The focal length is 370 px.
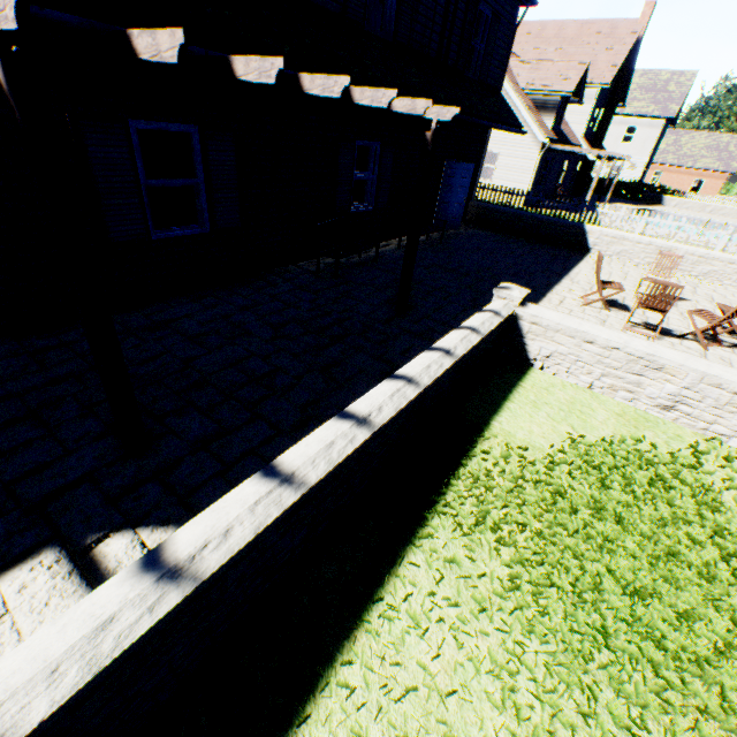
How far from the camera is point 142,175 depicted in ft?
17.6

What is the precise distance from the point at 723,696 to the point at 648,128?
50.6 meters

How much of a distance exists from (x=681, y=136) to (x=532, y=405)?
72.1 meters

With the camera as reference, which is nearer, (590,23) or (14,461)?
(14,461)

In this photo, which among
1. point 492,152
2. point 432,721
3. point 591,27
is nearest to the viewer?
point 432,721

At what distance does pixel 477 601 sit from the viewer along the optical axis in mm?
2854

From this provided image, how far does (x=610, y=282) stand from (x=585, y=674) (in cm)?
812

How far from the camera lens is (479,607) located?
9.33 ft

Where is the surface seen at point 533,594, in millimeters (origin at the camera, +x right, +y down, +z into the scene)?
(1317, 1804, 2938)

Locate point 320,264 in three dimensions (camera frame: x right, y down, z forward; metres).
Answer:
(-1.14, -2.49, 8.80)

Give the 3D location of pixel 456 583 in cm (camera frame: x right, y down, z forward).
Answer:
(71, 173, 298)

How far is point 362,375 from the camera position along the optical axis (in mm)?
5035

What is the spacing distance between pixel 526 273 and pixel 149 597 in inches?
418

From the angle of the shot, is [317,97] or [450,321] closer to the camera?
[317,97]

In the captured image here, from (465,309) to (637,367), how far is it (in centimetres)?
320

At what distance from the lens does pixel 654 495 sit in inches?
152

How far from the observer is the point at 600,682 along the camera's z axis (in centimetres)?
253

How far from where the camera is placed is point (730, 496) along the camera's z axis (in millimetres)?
4000

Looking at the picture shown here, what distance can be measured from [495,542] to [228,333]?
450 cm

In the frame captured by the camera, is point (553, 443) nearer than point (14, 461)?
No

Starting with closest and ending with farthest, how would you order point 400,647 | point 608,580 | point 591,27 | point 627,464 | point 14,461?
point 400,647 → point 608,580 → point 14,461 → point 627,464 → point 591,27

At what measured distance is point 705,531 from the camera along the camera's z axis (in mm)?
3504

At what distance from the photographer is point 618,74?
27109 mm
